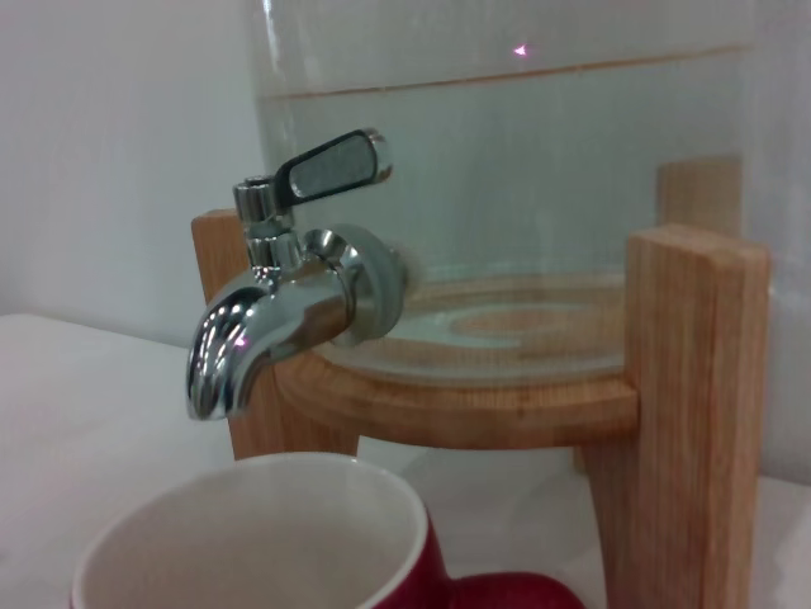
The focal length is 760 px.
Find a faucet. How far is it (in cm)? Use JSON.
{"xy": [325, 286], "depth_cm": 19.6}
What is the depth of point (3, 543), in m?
0.346
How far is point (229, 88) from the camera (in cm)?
46.1
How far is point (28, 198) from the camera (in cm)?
64.2
